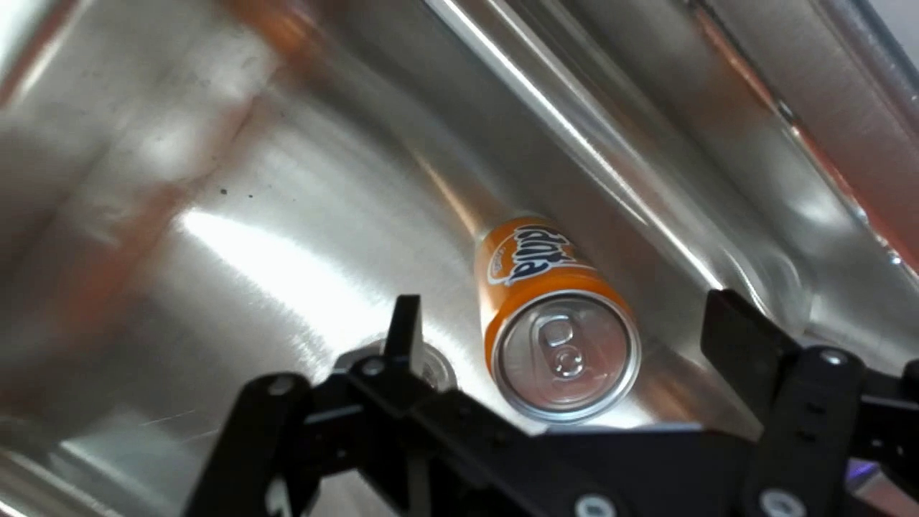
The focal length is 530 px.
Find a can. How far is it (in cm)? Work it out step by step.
Pixel: (563, 345)
Endpoints: (486, 361), (605, 281)
Size in the image = √((605 - 486)² + (361 - 281)²) = 143 px
Physical size ≈ 4.8 cm
Depth = focal length × physical size / size in the image = 530 × 4.8 / 143 = 17.8 cm
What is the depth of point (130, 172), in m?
0.24
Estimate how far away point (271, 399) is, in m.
0.10
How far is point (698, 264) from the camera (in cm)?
27.2
